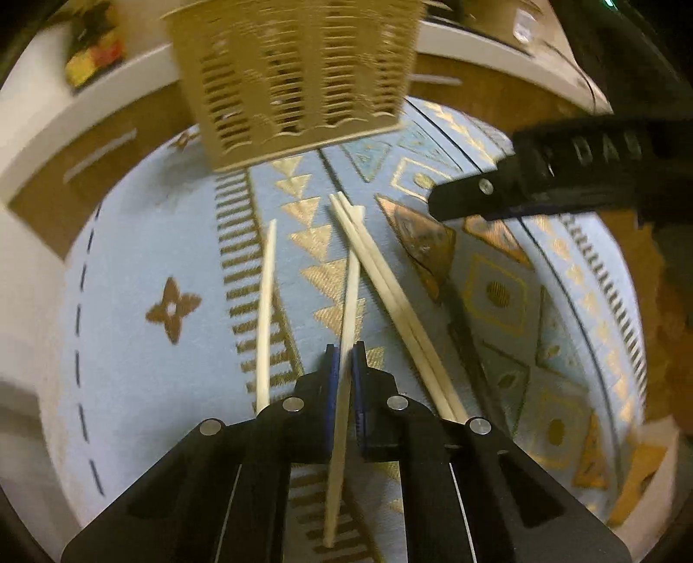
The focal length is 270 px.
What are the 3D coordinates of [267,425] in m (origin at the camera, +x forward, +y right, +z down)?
(0.071, -0.024, 0.042)

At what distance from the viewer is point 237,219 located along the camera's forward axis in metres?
0.168

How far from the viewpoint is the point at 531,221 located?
18.2cm

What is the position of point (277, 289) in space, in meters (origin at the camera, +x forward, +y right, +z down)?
(0.146, -0.039, 0.001)

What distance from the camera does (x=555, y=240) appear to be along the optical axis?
17.5 cm

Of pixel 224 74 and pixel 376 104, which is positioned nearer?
pixel 224 74

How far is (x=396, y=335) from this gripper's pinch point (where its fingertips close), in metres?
0.028

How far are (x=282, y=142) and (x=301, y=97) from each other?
1.67 inches

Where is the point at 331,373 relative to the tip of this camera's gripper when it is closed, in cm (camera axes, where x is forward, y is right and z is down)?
(-3.0, -0.6, -0.1)

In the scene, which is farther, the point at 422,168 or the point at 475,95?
the point at 475,95

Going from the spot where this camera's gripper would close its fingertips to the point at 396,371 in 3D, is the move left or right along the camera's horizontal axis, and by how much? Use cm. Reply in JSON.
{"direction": "right", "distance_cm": 2.5}

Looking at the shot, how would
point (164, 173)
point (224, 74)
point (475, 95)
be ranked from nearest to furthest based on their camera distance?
point (224, 74) → point (164, 173) → point (475, 95)

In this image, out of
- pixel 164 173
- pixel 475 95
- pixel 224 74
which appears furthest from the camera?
pixel 475 95

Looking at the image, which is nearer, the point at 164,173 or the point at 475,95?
the point at 164,173

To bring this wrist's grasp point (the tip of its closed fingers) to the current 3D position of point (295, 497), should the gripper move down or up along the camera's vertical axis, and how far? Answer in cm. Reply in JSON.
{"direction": "down", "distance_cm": 6.6}

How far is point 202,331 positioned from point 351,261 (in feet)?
0.312

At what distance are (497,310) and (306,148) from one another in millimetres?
189

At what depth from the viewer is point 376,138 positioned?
0.214 metres

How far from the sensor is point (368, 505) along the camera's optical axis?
0.097 m

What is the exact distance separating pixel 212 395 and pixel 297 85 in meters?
0.205

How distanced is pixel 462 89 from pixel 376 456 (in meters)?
0.506

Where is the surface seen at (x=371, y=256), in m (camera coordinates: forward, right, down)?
(0.155, 0.015, -0.018)

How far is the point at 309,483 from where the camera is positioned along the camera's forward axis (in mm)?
101

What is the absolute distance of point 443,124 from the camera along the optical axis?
238 millimetres

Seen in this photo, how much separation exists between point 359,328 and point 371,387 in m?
0.048

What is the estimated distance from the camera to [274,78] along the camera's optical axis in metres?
0.136

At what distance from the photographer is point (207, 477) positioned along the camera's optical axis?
0.049m
